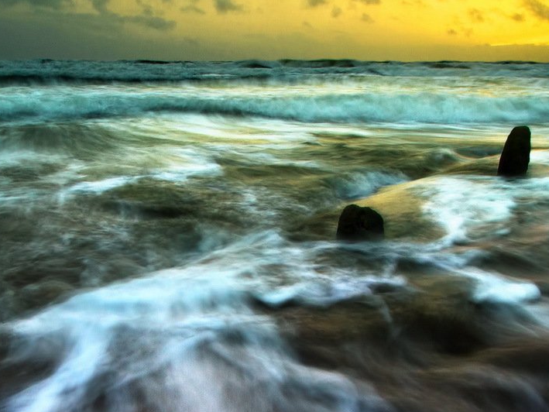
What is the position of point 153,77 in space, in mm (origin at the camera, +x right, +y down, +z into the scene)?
(-5421, -5595, 28173)

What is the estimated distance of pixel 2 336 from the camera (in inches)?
130

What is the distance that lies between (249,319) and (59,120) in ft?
36.8

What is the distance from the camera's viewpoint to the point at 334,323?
342cm

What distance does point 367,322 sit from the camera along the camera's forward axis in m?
3.40

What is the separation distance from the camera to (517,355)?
3.00m

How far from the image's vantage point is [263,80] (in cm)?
2598

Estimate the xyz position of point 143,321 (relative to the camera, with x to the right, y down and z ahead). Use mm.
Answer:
(-771, 693, 3493)

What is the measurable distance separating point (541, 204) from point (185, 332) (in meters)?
4.38

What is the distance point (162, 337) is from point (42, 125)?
28.9 feet

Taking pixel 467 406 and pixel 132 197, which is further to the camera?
pixel 132 197

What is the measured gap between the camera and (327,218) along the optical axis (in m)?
5.58

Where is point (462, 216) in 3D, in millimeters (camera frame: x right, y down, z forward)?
(1772, 126, 5721)

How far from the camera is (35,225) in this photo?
17.5 ft

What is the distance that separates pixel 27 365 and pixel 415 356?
6.53 feet

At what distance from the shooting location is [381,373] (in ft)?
9.44

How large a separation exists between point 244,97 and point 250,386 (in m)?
15.3

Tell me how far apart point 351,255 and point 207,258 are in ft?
3.58

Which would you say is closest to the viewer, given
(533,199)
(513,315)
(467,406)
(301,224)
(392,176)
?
(467,406)

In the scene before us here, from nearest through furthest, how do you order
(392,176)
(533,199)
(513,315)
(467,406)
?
1. (467,406)
2. (513,315)
3. (533,199)
4. (392,176)

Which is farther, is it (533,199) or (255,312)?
(533,199)

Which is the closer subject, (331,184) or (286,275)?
(286,275)

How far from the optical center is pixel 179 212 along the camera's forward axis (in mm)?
5823
